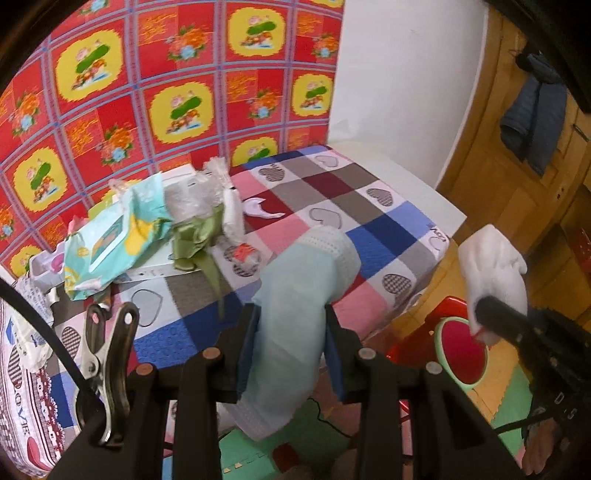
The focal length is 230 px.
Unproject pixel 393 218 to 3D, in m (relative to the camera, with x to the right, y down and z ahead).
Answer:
(0.192, -0.061, 0.371)

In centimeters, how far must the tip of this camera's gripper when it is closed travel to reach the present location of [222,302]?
14.7

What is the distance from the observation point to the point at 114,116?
233 millimetres

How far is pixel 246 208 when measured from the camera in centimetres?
36.2

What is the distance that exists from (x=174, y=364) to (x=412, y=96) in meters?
1.01

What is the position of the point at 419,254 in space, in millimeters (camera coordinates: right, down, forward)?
(214, 3, 320)

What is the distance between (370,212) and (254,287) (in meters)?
0.24

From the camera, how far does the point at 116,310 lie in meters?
0.23

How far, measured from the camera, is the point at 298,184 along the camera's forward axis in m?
0.41

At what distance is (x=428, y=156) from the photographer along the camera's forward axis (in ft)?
3.46

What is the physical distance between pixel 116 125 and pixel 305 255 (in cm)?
37.6

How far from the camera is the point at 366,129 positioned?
0.61 m

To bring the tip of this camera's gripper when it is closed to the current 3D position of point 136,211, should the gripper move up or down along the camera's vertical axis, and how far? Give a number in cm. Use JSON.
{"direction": "up", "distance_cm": 8.7}

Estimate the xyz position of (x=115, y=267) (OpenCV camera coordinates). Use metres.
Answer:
(-0.196, 0.017, 0.206)

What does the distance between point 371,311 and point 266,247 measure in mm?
163

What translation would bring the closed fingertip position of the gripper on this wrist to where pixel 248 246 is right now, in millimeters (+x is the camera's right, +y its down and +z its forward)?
(-46, -42, 145)

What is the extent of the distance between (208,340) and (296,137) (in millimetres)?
472

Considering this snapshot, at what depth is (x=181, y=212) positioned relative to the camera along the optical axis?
1.024 ft

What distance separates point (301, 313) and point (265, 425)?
0.07 m

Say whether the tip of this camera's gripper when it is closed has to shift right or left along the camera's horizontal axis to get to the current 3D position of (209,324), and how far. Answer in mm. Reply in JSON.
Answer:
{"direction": "left", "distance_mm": 86}

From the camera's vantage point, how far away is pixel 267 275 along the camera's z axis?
117 mm

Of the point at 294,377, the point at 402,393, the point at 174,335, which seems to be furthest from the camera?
the point at 174,335

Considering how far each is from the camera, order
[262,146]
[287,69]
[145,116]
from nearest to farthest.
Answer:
[145,116]
[287,69]
[262,146]

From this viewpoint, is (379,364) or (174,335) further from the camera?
(174,335)

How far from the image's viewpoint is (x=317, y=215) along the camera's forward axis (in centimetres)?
35.7

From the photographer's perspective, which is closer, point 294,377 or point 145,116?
point 294,377

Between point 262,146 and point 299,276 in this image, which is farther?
point 262,146
